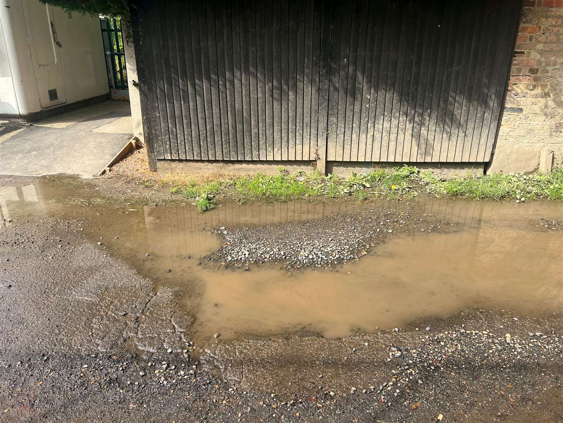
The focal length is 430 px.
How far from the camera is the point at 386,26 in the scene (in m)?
6.09

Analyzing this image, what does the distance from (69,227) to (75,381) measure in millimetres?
2850

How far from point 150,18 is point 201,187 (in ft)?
8.38

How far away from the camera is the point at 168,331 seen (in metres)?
3.53

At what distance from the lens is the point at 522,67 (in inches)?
243

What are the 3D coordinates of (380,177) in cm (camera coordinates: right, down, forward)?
(158, -55, 679)

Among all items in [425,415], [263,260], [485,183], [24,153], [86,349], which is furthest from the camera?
[24,153]

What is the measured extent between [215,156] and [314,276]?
3349 millimetres

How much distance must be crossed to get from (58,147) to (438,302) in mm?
7331

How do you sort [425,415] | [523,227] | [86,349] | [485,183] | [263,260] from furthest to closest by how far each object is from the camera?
1. [485,183]
2. [523,227]
3. [263,260]
4. [86,349]
5. [425,415]

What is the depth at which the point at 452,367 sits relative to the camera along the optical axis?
3150 millimetres

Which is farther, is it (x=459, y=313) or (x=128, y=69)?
(x=128, y=69)

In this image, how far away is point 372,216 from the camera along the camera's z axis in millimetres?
5664

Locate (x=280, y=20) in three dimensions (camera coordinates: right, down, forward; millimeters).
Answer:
(-14, -2757, 6137)

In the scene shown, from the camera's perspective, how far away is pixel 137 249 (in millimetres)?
4883

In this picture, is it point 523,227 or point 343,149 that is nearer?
point 523,227

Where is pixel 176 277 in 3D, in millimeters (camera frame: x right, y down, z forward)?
(-1073, 667, 4328)

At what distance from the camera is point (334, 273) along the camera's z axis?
435 cm

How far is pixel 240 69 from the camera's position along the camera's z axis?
6430 millimetres

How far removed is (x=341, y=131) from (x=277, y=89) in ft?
3.95

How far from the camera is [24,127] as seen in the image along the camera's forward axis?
9062 mm

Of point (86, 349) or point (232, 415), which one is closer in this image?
point (232, 415)

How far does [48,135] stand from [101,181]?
103 inches
